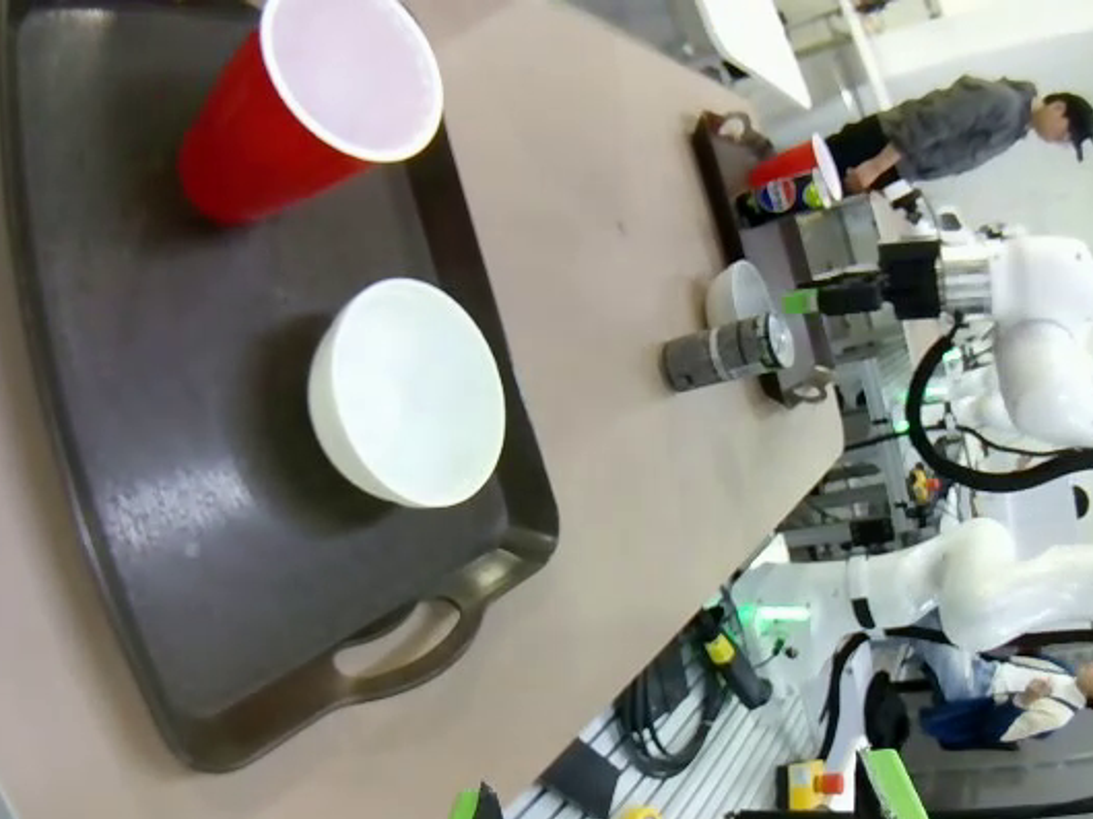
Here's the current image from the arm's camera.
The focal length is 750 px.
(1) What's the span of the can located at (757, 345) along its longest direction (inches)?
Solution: ~4.8 inches
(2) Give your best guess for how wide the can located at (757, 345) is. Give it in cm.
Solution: ~4.8 centimeters
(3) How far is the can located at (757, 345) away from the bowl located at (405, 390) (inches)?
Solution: ~14.6 inches
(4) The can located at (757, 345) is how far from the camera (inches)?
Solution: ~24.7 inches
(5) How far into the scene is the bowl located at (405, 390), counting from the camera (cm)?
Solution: ~33.3 centimeters
